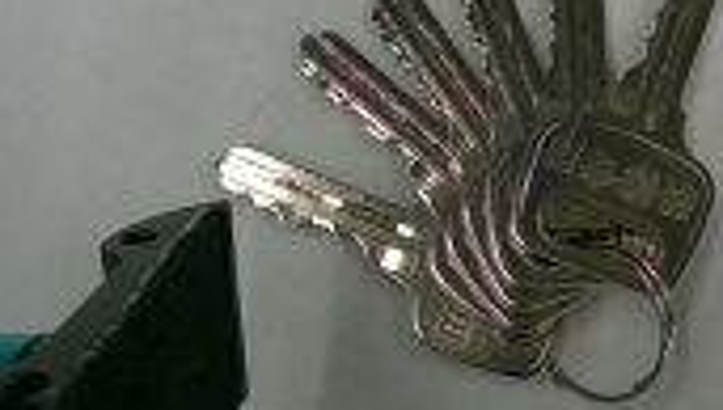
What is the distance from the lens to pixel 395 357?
4.94 inches

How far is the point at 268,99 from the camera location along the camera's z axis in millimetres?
133

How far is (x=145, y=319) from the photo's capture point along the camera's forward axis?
0.268 feet

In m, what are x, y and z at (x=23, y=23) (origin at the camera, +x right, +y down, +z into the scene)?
(-0.049, -0.027, 0.142)

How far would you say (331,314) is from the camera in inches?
5.03

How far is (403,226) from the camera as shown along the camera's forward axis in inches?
4.94

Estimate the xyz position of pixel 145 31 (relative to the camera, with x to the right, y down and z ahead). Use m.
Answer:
(-0.031, -0.025, 0.138)

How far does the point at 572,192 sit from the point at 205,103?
54 mm

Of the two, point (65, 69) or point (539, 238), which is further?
point (65, 69)

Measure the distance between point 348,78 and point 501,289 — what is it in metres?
0.036

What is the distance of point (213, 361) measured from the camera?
0.314 ft

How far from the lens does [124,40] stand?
13.8 cm

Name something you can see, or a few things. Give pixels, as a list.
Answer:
- shared ring (619,336)

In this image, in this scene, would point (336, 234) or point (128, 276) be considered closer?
point (128, 276)

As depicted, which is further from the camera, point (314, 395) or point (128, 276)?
point (314, 395)

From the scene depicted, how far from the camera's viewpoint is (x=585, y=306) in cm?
12.0

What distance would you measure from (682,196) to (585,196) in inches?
0.50

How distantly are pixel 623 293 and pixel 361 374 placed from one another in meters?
0.037
